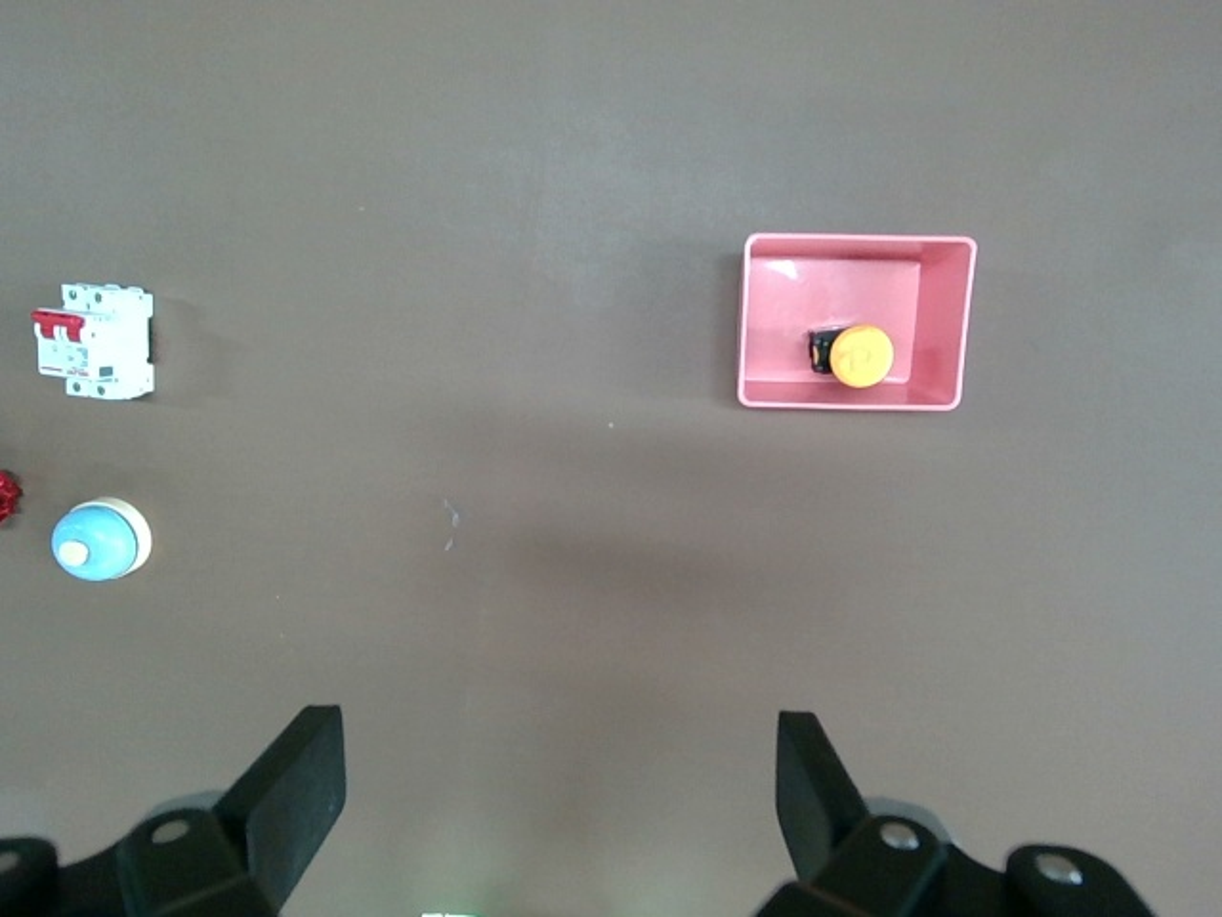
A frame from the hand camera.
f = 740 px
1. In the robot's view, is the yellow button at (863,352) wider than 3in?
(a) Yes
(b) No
(b)
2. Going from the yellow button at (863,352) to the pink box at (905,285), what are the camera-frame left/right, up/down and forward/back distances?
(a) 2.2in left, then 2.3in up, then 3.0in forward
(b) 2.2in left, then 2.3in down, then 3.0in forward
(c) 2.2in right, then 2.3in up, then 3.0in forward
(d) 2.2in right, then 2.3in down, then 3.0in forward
(c)
